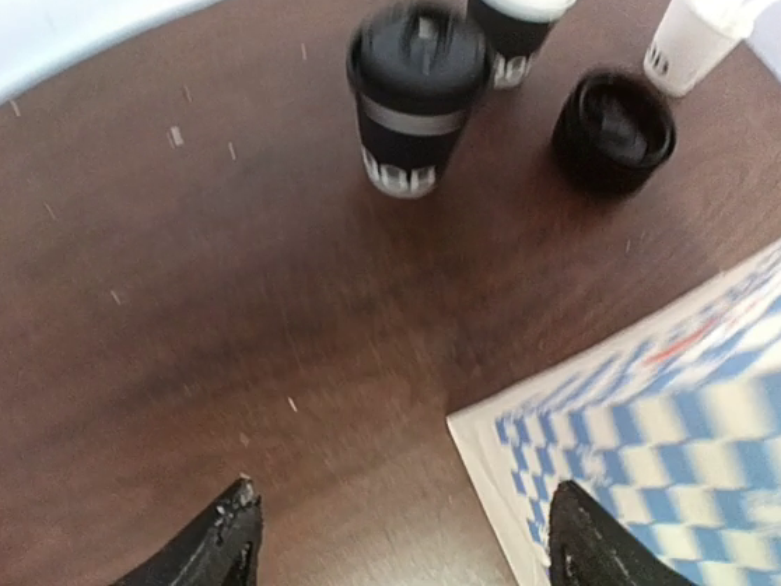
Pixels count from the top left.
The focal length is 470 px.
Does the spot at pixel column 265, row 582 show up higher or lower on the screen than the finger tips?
lower
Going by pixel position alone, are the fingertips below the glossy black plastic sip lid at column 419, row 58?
yep
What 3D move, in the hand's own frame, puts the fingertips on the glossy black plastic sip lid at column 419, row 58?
0.7 cm right, 9.0 cm up and 21.2 cm forward
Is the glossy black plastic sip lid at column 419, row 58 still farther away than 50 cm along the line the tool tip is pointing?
nope
